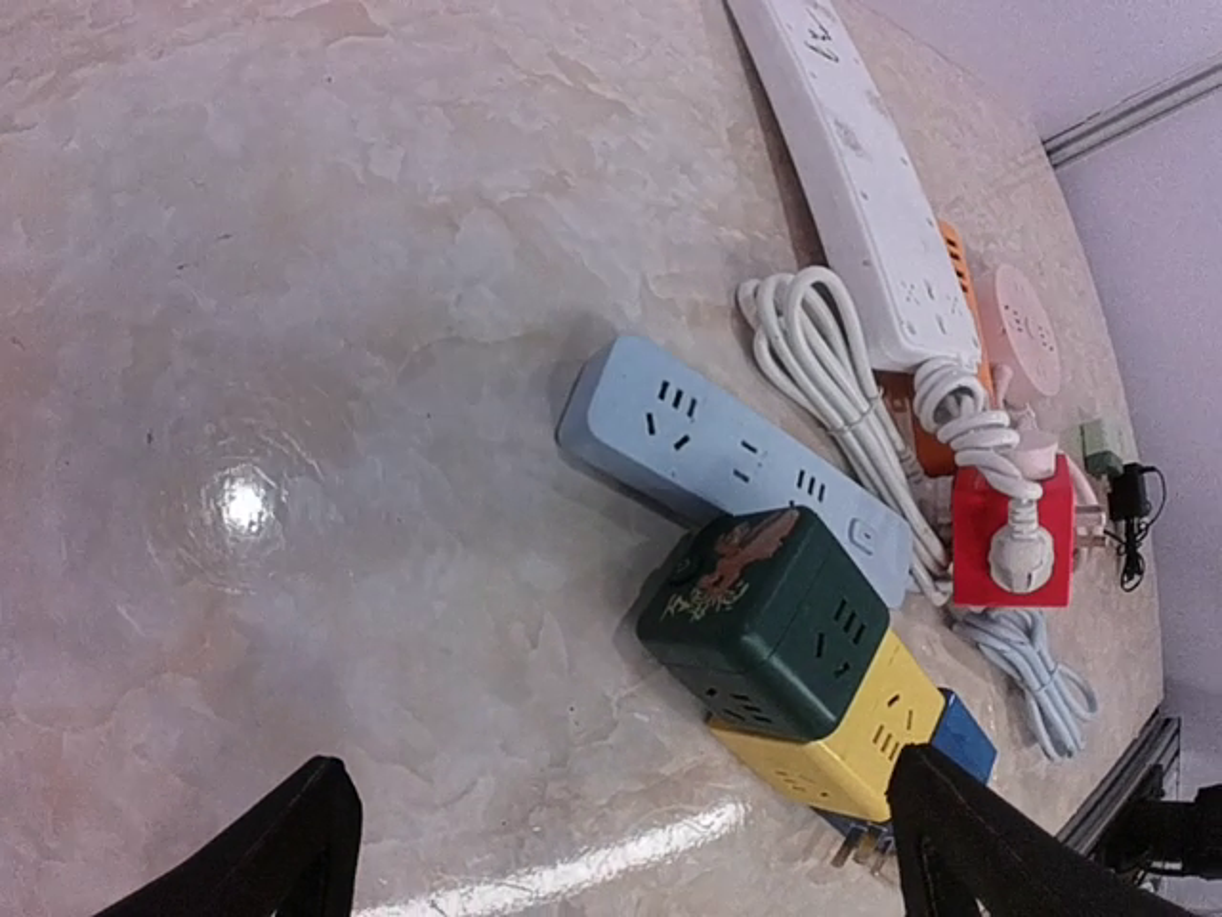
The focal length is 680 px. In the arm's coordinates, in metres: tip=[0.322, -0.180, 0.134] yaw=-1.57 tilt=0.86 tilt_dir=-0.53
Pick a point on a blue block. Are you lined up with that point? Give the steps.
Blue block: pixel (961, 740)
Going straight down, the gripper lands at: (421, 708)
Offset right in the image ≈ 0.204 m
Offset up in the image ≈ -0.030 m
Image right, in the arm's axes = (cos(yaw), sin(yaw)) = (cos(-1.57), sin(-1.57)) = (0.001, -1.000)
Image up, in the arm's axes = (-sin(yaw), cos(yaw)) = (1.000, 0.001)
Move = offset right × image right + offset up × image up = 0.204 × (0.001, -1.000) + (-0.030) × (1.000, 0.001) = (-0.030, -0.204) m
Target = tip + move = (0.322, -0.180) + (-0.030, -0.204) = (0.292, -0.384) m
Length of the move = √((-0.030)² + (-0.204)²) = 0.206 m
Lined up (within 0.02 m)? 0.206 ≥ 0.02, so no
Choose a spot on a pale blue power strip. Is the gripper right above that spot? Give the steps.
Pale blue power strip: pixel (646, 419)
Going straight down, the gripper lands at: (421, 708)
Offset right in the image ≈ 0.068 m
Offset up in the image ≈ 0.097 m
Image right, in the arm's axes = (cos(yaw), sin(yaw)) = (cos(-1.57), sin(-1.57)) = (0.001, -1.000)
Image up, in the arm's axes = (-sin(yaw), cos(yaw)) = (1.000, 0.001)
Move = offset right × image right + offset up × image up = 0.068 × (0.001, -1.000) + 0.097 × (1.000, 0.001) = (0.097, -0.068) m
Target = tip + move = (0.322, -0.180) + (0.097, -0.068) = (0.419, -0.248) m
Length of the move = √(0.097² + (-0.068)²) = 0.118 m
Lined up (within 0.02 m)? 0.118 ≥ 0.02, so no
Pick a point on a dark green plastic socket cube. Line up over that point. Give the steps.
Dark green plastic socket cube: pixel (766, 619)
Going straight down, the gripper lands at: (421, 708)
Offset right in the image ≈ 0.081 m
Offset up in the image ≈ 0.027 m
Image right, in the arm's axes = (cos(yaw), sin(yaw)) = (cos(-1.57), sin(-1.57)) = (0.001, -1.000)
Image up, in the arm's axes = (-sin(yaw), cos(yaw)) = (1.000, 0.001)
Move = offset right × image right + offset up × image up = 0.081 × (0.001, -1.000) + 0.027 × (1.000, 0.001) = (0.027, -0.081) m
Target = tip + move = (0.322, -0.180) + (0.027, -0.081) = (0.349, -0.261) m
Length of the move = √(0.027² + (-0.081)²) = 0.085 m
Already lined up (within 0.02 m)? 0.085 ≥ 0.02, so no
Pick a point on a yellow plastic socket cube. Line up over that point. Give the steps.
Yellow plastic socket cube: pixel (837, 772)
Going straight down, the gripper lands at: (421, 708)
Offset right in the image ≈ 0.127 m
Offset up in the image ≈ -0.028 m
Image right, in the arm's axes = (cos(yaw), sin(yaw)) = (cos(-1.57), sin(-1.57)) = (0.001, -1.000)
Image up, in the arm's axes = (-sin(yaw), cos(yaw)) = (1.000, 0.001)
Move = offset right × image right + offset up × image up = 0.127 × (0.001, -1.000) + (-0.028) × (1.000, 0.001) = (-0.028, -0.127) m
Target = tip + move = (0.322, -0.180) + (-0.028, -0.127) = (0.294, -0.307) m
Length of the move = √((-0.028)² + (-0.127)²) = 0.130 m
Already lined up (within 0.02 m)? 0.130 ≥ 0.02, so no
